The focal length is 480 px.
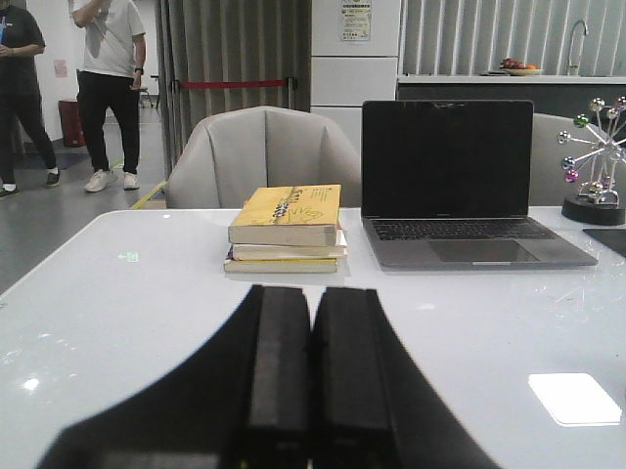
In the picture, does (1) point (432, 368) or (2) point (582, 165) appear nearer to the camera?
(1) point (432, 368)

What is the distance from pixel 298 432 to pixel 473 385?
40.4 centimetres

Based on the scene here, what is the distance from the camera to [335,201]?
72.7 cm

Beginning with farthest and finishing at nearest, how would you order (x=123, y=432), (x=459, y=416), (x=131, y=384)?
(x=131, y=384)
(x=459, y=416)
(x=123, y=432)

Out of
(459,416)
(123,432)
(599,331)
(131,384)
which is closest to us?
(123,432)

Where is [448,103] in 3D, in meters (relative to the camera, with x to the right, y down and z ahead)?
(0.231, -0.188, 0.825)

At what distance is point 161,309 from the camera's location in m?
0.55

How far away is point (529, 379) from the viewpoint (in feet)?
1.43

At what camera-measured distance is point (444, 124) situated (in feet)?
2.72

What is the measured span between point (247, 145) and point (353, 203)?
0.30 meters

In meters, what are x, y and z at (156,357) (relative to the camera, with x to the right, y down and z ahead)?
(-0.151, 0.139, 0.464)

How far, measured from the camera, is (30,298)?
57.7cm

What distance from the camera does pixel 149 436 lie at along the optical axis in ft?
0.20

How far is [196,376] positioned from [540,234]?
79.1 centimetres

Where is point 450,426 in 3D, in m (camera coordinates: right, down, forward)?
(0.020, 0.031, 0.070)

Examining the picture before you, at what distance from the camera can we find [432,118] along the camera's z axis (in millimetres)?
827

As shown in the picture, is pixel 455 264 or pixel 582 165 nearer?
pixel 455 264

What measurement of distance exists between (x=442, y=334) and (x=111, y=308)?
371 millimetres

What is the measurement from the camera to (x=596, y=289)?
60.8 cm

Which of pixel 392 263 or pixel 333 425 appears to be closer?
pixel 333 425

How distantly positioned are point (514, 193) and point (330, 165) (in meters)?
0.44

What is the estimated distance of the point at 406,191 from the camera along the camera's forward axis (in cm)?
84.5

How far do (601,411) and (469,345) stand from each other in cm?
12.4
